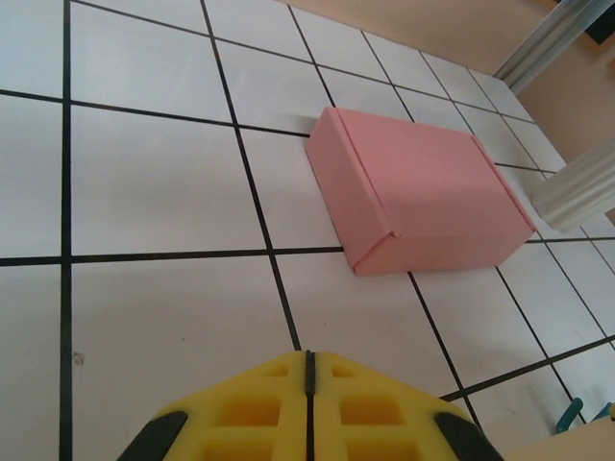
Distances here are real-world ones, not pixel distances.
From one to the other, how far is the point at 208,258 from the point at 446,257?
158mm

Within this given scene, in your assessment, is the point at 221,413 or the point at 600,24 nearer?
the point at 221,413

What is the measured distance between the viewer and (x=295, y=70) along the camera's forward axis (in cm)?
33.5

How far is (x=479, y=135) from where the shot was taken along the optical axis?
0.44 metres

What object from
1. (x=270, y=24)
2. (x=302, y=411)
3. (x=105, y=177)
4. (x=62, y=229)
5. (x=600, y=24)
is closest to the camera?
(x=302, y=411)

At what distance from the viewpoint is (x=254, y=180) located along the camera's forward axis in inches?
9.50

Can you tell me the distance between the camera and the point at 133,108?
0.749 ft

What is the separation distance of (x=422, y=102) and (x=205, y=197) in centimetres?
30.4

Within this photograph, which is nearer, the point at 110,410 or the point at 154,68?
the point at 110,410

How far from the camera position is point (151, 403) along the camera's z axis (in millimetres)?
150

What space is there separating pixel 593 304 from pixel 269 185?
0.32 m

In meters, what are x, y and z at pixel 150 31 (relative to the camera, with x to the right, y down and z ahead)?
(-0.113, -0.147, 0.275)

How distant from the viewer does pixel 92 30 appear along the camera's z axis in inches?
9.78

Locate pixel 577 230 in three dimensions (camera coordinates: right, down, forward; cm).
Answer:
(30.5, -0.3, 42.3)

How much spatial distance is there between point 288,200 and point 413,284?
101 millimetres

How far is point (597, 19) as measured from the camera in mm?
554

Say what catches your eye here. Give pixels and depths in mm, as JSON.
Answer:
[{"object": "tabletop", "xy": [145, 183], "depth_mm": 203}]

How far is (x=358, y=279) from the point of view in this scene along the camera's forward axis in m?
0.23
